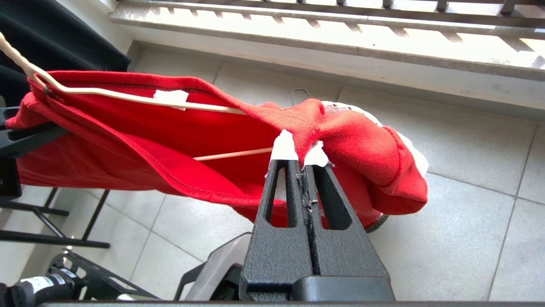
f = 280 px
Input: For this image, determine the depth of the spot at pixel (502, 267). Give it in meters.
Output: 0.757 meters
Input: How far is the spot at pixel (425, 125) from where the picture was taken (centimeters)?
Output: 92.9 centimeters
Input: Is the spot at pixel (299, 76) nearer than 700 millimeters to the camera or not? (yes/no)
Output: No
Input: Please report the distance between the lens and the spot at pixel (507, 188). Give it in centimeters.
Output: 79.8 centimeters
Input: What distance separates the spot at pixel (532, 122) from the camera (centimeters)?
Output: 81.5 centimeters
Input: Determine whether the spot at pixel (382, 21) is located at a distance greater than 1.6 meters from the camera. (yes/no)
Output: No
